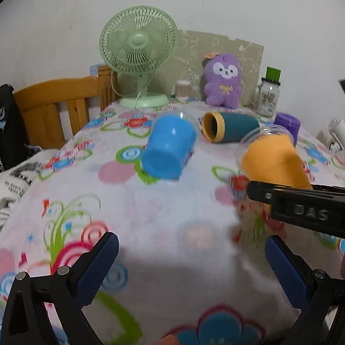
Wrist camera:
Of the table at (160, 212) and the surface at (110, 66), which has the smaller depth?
the table at (160, 212)
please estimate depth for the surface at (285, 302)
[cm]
around 9.5cm
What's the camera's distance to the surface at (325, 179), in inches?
around 9.8in
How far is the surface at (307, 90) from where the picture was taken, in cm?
around 58.0cm
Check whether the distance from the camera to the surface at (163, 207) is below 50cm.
yes
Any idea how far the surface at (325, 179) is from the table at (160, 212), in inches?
around 12.5in
